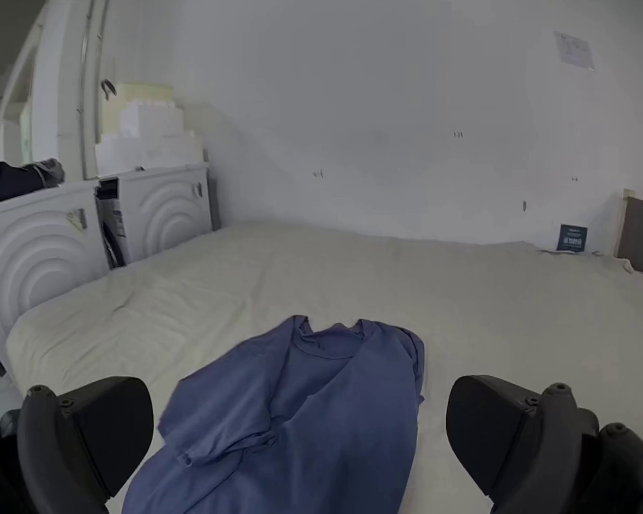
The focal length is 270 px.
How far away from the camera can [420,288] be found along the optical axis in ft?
2.195

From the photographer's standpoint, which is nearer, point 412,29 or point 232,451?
point 232,451

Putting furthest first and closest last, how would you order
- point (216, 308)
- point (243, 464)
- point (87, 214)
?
point (87, 214)
point (216, 308)
point (243, 464)

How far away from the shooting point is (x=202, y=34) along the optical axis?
1.139 meters

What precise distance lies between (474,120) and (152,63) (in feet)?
6.680

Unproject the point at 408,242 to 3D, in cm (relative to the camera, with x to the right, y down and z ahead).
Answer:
(34.6, -5.7, 104.1)

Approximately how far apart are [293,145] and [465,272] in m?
0.960

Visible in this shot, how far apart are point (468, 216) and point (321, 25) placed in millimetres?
1132

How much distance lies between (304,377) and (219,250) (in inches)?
27.47

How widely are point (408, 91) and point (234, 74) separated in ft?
3.037

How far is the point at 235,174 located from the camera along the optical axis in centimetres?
139.8

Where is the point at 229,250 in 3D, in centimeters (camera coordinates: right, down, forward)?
(-33.7, -2.1, 94.9)

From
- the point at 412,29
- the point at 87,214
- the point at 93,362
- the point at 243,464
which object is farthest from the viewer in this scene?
the point at 412,29

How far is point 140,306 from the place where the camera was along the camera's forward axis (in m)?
0.559

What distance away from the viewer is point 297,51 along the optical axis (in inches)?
41.62

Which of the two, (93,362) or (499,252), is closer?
(93,362)

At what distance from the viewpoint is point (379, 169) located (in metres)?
1.150

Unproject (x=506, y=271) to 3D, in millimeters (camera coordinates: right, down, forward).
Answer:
(598, 52, 741)

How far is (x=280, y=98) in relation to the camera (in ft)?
3.842

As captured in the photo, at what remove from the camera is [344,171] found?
1.204m

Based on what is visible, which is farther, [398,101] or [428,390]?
[398,101]

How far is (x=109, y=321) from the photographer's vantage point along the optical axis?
1.599 feet

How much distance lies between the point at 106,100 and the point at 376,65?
1.370 metres
